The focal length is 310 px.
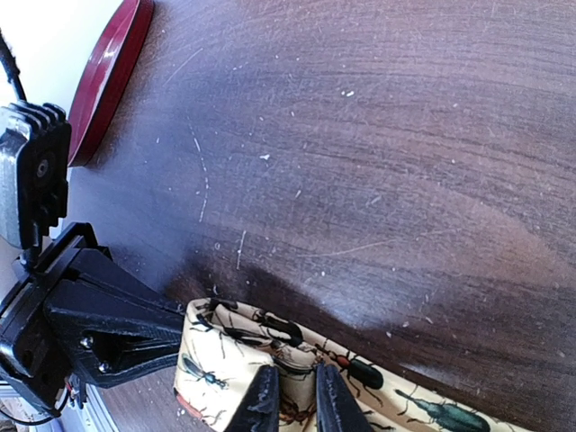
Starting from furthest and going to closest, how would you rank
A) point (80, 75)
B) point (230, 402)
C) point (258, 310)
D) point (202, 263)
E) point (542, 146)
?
point (80, 75), point (202, 263), point (258, 310), point (230, 402), point (542, 146)

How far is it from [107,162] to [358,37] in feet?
0.963

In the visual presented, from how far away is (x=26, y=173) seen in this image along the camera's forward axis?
0.078 metres

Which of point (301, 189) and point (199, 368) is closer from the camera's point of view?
point (199, 368)

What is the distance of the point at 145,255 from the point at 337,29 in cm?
18.9

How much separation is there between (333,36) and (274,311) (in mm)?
125

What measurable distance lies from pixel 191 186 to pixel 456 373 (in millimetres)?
161

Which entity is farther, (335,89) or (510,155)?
(335,89)

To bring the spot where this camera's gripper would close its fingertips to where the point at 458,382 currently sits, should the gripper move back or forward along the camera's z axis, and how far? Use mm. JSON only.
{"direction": "back", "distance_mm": 17}

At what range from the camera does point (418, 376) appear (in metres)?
0.083

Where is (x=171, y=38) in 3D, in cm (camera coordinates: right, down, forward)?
(-11.6, -16.8, 24.4)

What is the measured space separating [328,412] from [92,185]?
37.6 centimetres

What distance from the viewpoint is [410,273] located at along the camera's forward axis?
9.1cm

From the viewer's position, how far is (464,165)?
85 millimetres

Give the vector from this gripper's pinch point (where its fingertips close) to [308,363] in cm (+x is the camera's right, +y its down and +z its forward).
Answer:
(0.4, -0.5, 0.1)

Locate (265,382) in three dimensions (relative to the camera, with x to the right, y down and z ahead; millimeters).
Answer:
(-7, 48, 78)

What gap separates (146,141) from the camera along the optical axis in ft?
0.754

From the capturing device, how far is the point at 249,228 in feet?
0.453

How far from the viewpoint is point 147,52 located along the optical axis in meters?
0.281

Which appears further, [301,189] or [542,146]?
[301,189]

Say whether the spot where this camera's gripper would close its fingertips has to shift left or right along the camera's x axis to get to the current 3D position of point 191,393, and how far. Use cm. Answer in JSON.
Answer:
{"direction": "left", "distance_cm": 4.1}

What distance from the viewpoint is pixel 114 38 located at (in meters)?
0.417

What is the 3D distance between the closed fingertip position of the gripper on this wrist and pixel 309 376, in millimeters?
5

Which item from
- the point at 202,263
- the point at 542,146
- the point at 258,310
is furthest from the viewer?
the point at 202,263

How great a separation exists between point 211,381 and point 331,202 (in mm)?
80

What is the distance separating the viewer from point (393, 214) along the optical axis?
0.098 metres

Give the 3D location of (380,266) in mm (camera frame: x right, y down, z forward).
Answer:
(29, 18, 98)
